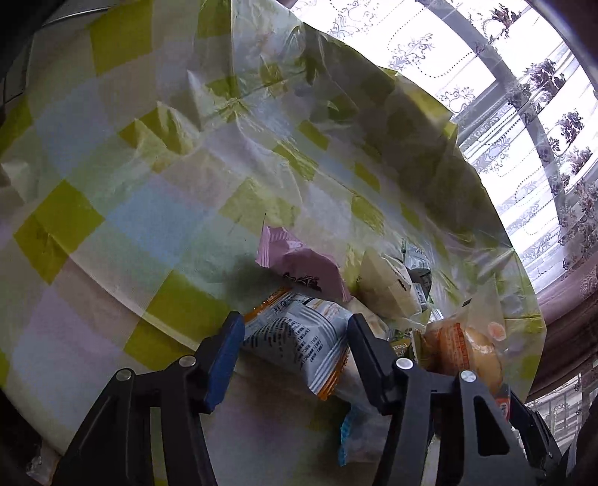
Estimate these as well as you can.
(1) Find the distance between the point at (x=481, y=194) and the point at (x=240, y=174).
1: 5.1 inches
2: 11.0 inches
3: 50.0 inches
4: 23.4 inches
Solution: 4
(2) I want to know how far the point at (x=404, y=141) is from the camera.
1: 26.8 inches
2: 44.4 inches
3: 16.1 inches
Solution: 3
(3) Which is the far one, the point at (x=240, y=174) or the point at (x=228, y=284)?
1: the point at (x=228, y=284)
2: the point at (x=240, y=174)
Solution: 2
